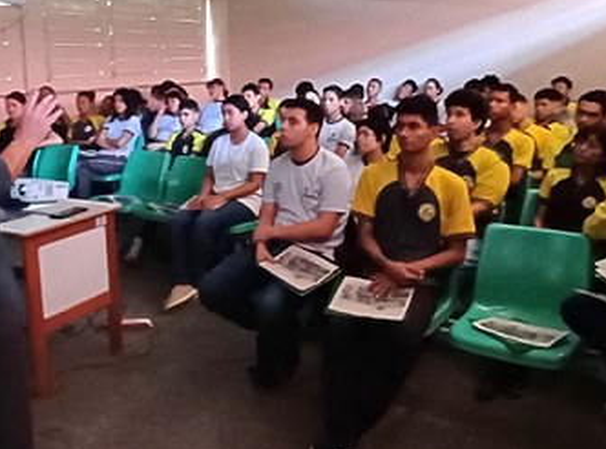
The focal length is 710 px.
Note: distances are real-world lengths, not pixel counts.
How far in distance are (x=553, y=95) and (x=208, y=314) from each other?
3145 millimetres

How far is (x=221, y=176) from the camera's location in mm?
4172

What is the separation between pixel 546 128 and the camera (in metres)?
4.93

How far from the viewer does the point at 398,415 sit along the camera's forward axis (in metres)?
2.79

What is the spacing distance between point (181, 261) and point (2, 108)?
365cm

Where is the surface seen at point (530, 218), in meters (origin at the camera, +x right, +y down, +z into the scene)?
(1.09, -0.03, 3.47)

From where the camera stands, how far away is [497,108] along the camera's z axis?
4210 millimetres

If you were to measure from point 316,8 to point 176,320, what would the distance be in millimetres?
6377

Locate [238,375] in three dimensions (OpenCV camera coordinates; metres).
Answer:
(-0.29, 0.68, 3.14)

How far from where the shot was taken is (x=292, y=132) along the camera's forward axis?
316 cm

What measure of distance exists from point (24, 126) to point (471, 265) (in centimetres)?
201

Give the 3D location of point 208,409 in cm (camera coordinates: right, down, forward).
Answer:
(-38, 75, 282)

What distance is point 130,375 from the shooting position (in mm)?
3126

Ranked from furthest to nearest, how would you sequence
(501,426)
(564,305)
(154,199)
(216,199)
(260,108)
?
(260,108) > (154,199) > (216,199) > (501,426) > (564,305)

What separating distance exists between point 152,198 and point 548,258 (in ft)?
9.84

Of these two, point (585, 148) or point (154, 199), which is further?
point (154, 199)

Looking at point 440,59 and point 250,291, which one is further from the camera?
point 440,59

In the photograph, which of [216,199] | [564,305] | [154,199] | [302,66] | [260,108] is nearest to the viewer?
[564,305]

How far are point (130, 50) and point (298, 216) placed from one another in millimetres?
5728

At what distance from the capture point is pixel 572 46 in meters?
7.87

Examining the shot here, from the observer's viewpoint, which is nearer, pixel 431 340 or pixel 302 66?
pixel 431 340

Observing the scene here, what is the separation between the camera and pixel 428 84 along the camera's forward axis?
835cm

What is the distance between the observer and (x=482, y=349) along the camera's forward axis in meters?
2.49
